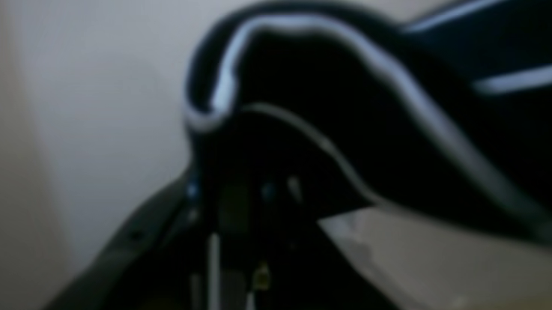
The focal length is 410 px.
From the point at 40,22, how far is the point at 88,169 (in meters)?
0.068

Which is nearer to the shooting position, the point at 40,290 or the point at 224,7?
the point at 224,7

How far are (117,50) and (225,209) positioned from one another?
4.08 inches

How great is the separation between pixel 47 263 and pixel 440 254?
0.216m

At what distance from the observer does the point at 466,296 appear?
0.529 ft

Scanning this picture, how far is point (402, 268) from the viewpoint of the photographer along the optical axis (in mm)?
163

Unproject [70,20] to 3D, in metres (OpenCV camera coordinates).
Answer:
(-0.085, -0.055, 0.164)

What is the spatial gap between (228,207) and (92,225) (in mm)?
144

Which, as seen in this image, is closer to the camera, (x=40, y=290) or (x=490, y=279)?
(x=490, y=279)

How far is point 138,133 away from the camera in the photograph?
17.3cm

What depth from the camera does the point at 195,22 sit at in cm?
14.9

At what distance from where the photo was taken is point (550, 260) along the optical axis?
14.6 cm

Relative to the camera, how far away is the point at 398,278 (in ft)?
0.538

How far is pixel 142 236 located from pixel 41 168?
15.5cm

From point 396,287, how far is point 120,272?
0.126 metres

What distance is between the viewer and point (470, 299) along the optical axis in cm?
16.1

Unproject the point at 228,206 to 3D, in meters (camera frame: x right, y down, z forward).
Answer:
(-0.011, 0.012, 0.091)

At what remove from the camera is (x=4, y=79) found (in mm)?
188

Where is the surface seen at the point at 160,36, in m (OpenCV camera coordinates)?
(-0.044, -0.045, 0.155)

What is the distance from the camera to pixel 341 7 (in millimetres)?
137

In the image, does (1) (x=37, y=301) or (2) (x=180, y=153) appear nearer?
(2) (x=180, y=153)
